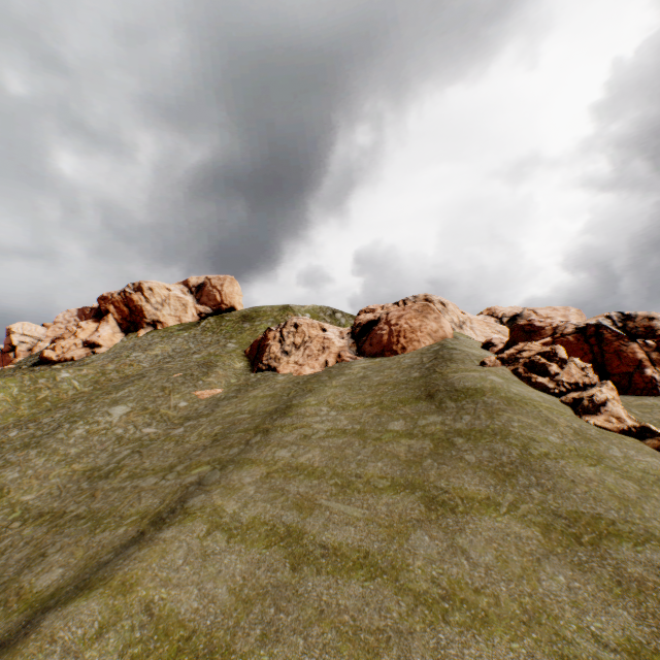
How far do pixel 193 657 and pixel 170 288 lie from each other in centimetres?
6892

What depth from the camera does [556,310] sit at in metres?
56.0

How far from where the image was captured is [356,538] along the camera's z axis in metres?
9.30

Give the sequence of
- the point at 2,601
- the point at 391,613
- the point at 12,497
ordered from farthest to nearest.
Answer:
the point at 12,497
the point at 2,601
the point at 391,613

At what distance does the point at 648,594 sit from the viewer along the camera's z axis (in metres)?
7.09

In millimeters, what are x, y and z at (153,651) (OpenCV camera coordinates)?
(-3664, 6654, 6836)

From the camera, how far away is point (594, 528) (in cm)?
882

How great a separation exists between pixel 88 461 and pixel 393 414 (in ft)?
61.9

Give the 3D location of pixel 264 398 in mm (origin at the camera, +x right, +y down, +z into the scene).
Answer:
(-4945, 5179, 24922)

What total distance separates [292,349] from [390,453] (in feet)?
81.3

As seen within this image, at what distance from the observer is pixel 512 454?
11797 mm

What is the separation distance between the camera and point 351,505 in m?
10.7

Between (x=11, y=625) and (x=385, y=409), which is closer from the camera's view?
(x=11, y=625)

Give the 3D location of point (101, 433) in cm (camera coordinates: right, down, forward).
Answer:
(-1627, 738, 2350)

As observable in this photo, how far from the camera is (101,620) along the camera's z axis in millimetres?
7324

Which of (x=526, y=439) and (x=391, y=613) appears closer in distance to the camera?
(x=391, y=613)

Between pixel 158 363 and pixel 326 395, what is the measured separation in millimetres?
30636

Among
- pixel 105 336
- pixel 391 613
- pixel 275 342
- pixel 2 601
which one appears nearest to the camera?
pixel 391 613

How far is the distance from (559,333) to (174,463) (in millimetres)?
26807

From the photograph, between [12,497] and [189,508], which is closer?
[189,508]

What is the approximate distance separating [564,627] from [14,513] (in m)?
21.9

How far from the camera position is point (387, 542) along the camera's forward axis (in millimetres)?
9047

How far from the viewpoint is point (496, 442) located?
12492 mm
